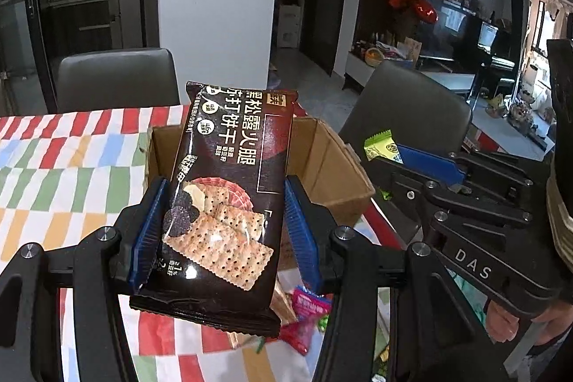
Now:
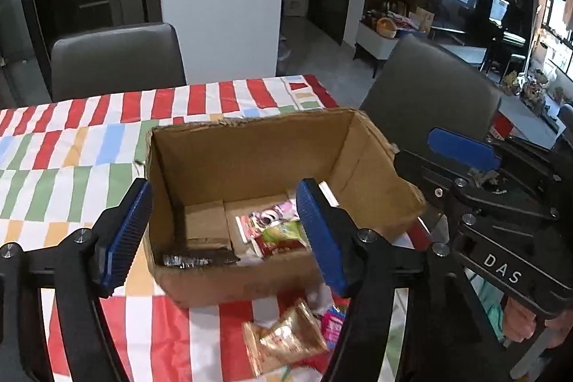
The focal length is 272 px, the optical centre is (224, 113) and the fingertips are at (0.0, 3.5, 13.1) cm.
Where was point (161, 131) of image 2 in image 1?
[160, 130]
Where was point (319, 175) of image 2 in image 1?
[297, 174]
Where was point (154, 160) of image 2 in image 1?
[153, 158]
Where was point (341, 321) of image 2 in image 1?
[310, 300]
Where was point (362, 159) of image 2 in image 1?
[325, 160]
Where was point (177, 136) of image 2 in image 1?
[174, 136]
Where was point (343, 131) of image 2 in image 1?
[310, 136]
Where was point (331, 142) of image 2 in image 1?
[302, 146]
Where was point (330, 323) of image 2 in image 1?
[299, 298]
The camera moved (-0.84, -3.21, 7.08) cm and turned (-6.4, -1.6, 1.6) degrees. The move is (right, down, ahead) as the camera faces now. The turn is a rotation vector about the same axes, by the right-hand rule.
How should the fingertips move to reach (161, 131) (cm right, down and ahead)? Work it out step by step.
Same point in image 1: (160, 130)
Lens distortion: small
Without the rotation = (160, 130) rotated by (6.4, 1.6, -1.6) degrees = (168, 101)
Disparity in y = 101 - 131 = -30 px
Pixels from centre = 101 - 113 = -12 px
Depth = (focal length × move down - pixels from centre × move ahead) / disparity = (272 × (-3.21) - (-12) × 7.08) / (-30) = (-873.12 - (-84.96)) / (-30) = -788.16 / (-30) = 26.3 cm
Right of the camera = (x - centre x) × depth / focal length = (161 - 224) × 26.3 / 272 = -6.1 cm
Down from the camera = (y - centre y) × depth / focal length = (131 - 113) × 26.3 / 272 = 1.7 cm
Offset = (right, down, depth) - fingertips = (-6.1, 1.7, 26.3) - (0.0, 3.5, 13.1) = (-6.1, -1.8, 13.2) cm
Between the fingers? no
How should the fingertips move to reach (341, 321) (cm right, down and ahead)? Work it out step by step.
Same point in image 1: (310, 300)
Lens distortion: too large to triangulate
Depth ≈ 19.9 cm
Right of the camera ≈ 12.2 cm
Down from the camera ≈ 21.6 cm
Offset = (right, down, depth) - fingertips = (12.2, 21.6, 19.9) - (0.0, 3.5, 13.1) = (12.2, 18.1, 6.8) cm
Between the fingers? no
